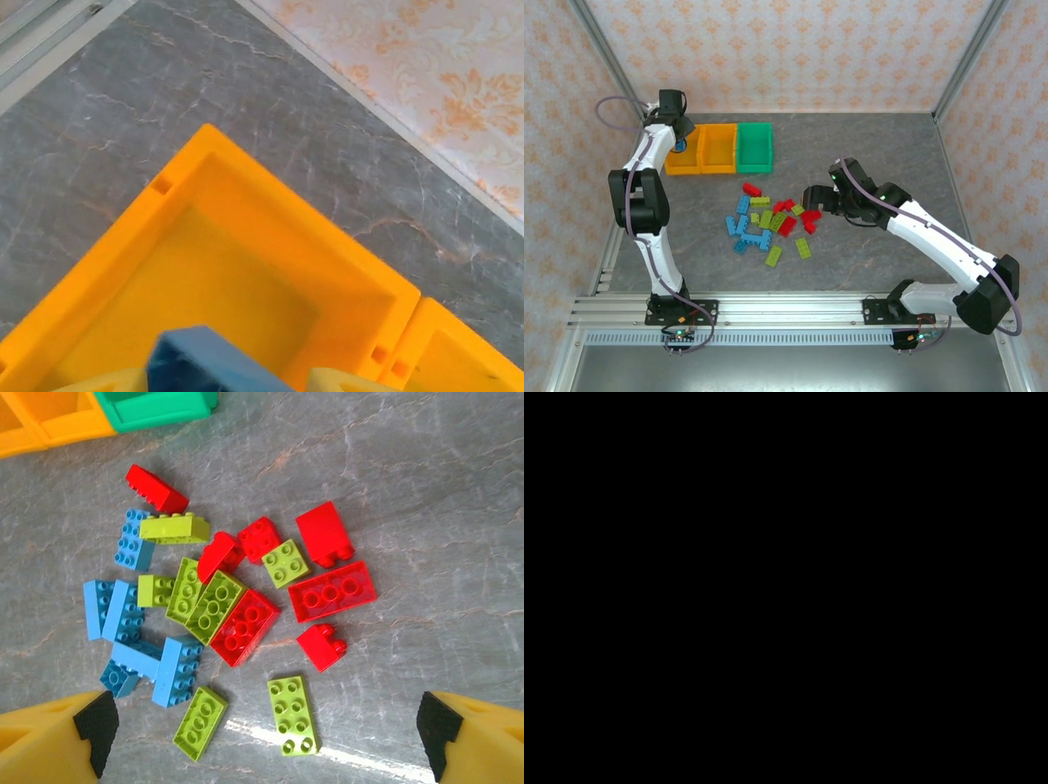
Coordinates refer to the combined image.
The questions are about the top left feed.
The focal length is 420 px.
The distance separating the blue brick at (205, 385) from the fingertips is 0.2 inches.
